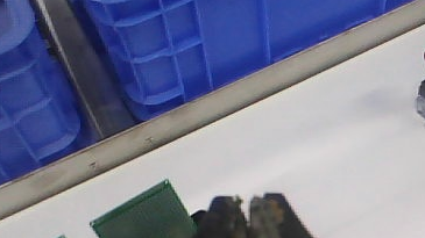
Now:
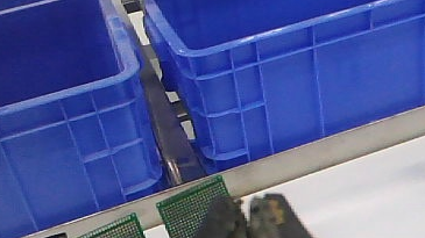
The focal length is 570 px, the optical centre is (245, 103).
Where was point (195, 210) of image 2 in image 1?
[137, 222]
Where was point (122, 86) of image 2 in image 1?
[15, 49]
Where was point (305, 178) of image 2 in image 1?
[249, 110]
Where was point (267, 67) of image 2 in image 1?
[204, 0]
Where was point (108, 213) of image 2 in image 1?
[21, 182]
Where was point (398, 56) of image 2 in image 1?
out of view
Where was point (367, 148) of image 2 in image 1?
[315, 68]
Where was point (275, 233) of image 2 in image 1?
on the gripper
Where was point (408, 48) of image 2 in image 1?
out of view
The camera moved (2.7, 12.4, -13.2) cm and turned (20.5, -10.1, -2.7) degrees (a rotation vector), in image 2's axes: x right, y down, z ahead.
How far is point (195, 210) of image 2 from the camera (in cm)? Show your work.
Match in image 1: (137, 222)
Lens distortion: small
With the camera's turn undone = (137, 222) rotated by (-20.5, 10.1, 2.7) degrees = (220, 454)
Parallax in y = 454 - 210 = 244 px
Pixels from centre = 454 - 103 = 351 px
Depth = (focal length * move down - pixels from centre * move ahead) / parallax = (570 * 12.4 - 351 * (-13.2)) / 244 = (7068 - (-4633.2)) / 244 = 11701.2 / 244 = 48.0 cm
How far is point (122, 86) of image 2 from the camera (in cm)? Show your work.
Match in image 1: (15, 49)
Lens distortion: small
With the camera's turn undone = (15, 49) rotated by (-20.5, 10.1, 2.7) degrees = (119, 246)
Parallax in y = 246 - 86 = 160 px
Pixels from centre = 246 - 103 = 143 px
Depth = (focal length * move down - pixels from centre * move ahead) / parallax = (570 * 12.4 - 143 * (-13.2)) / 160 = (7068 - (-1887.6)) / 160 = 8955.6 / 160 = 56.0 cm
